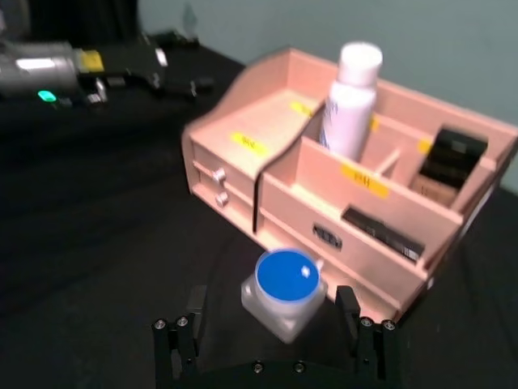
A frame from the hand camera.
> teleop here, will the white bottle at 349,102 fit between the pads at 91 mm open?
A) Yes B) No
A
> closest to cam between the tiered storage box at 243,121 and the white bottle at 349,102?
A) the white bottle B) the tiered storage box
A
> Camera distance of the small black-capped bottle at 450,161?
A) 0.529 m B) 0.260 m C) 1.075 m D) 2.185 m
B
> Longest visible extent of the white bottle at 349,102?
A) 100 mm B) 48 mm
A
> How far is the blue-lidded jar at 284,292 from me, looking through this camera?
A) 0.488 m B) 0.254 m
B
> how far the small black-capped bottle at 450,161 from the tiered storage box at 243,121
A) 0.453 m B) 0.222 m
B
